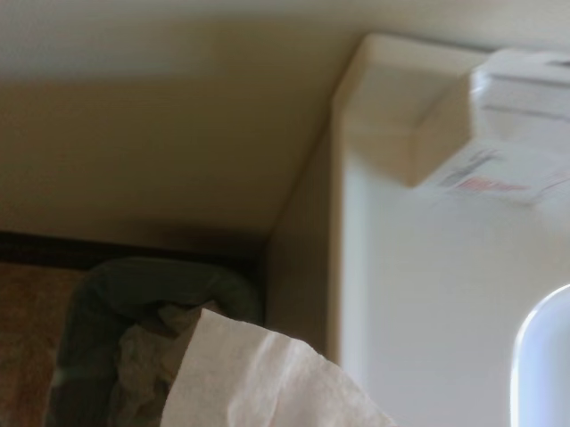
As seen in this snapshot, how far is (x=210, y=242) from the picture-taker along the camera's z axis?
81.3cm

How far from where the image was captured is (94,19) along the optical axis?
0.316m

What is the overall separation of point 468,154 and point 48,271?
3.079ft

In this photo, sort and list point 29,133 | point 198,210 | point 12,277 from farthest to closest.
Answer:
point 12,277
point 198,210
point 29,133

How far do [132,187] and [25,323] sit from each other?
57.6 cm

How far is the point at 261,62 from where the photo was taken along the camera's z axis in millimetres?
341

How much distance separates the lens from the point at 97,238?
0.847 m

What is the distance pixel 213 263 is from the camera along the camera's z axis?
898 millimetres

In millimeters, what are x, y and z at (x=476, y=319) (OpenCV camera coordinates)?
(116, 64, 324)

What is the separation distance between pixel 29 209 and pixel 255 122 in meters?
0.441

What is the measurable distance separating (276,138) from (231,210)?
8.84 inches

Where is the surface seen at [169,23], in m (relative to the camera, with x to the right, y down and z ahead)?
(-0.066, -0.109, 0.311)

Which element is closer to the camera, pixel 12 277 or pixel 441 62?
pixel 441 62

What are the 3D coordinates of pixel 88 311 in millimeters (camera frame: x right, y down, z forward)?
(-271, 136, 746)

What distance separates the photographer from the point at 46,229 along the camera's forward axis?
2.682 feet

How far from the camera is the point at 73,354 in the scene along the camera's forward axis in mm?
727

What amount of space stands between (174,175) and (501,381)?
36.6cm

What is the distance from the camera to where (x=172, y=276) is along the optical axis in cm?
72.8

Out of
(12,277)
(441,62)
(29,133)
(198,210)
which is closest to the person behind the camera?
(441,62)

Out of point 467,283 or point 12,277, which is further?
point 12,277

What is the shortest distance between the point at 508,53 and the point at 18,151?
0.444m

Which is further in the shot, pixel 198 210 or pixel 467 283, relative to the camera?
pixel 198 210

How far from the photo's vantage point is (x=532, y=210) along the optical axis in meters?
0.350
